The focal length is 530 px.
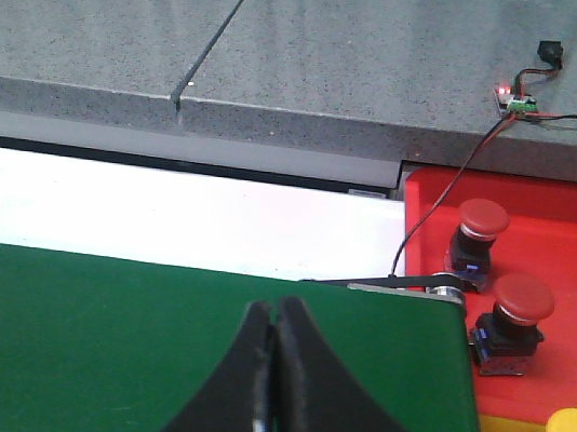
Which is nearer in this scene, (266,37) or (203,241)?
(203,241)

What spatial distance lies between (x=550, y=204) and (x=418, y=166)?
0.126 m

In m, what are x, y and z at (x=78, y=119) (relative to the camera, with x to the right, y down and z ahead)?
(-0.216, -0.100, 0.541)

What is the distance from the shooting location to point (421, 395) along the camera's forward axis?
0.312m

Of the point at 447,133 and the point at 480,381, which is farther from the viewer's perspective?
the point at 447,133

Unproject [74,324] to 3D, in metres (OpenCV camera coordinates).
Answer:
(-0.135, 0.068, 0.336)

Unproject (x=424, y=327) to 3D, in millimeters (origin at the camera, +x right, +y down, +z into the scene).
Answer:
(86, 71, 345)

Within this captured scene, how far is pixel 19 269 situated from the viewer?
14.44 inches

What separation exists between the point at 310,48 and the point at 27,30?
12.61 inches

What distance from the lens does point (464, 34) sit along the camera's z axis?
0.634m

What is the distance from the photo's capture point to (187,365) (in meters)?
0.319

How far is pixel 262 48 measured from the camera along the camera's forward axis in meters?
0.583

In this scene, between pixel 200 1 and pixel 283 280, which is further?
pixel 200 1

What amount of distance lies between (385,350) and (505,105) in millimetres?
280

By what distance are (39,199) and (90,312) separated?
235 millimetres

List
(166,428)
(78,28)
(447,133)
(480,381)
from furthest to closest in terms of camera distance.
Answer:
(78,28), (447,133), (480,381), (166,428)

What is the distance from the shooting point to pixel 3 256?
37.6 cm

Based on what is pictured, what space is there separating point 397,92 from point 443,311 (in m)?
0.246

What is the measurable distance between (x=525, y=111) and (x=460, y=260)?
15.5 cm

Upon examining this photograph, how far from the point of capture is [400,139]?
1.596 feet

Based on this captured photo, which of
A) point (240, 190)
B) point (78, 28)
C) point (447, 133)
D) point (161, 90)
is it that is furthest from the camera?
point (78, 28)

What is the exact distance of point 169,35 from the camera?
598mm

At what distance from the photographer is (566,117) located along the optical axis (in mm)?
474
